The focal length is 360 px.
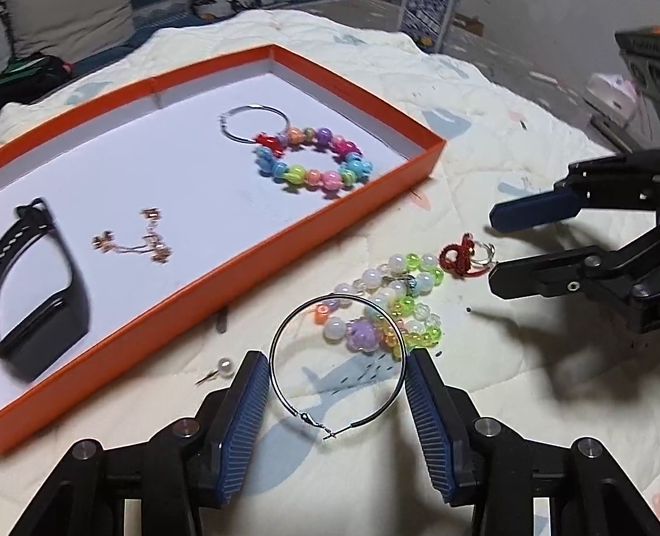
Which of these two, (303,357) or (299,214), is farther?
(299,214)

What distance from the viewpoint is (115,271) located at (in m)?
0.157

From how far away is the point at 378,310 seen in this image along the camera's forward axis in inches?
6.37

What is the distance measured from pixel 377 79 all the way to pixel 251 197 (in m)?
0.198

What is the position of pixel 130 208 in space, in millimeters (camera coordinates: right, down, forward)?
(-114, -34, 181)

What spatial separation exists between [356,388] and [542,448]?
8.4cm

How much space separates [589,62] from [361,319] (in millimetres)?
1896

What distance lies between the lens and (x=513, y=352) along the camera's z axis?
15.7cm

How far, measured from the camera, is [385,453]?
0.413ft

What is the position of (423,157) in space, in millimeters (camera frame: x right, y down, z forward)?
(55, -66, 202)

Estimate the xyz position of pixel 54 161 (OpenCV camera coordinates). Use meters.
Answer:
(-0.201, -0.076, 0.196)

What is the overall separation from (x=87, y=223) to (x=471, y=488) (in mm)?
212

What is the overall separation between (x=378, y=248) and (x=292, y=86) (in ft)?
0.607

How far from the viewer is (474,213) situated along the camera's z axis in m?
0.213

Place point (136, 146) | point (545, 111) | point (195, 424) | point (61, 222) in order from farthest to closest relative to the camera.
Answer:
point (545, 111) > point (136, 146) > point (61, 222) > point (195, 424)

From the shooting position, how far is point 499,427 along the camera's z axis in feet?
0.244

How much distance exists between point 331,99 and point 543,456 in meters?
0.271

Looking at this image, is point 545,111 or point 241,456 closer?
point 241,456

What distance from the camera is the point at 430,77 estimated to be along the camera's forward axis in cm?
32.6

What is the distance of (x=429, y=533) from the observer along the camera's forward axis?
0.106 metres

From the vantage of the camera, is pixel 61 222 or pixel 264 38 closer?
pixel 61 222

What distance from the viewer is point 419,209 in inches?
8.25

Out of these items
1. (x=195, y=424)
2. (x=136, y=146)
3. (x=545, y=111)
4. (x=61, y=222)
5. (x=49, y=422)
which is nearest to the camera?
(x=195, y=424)
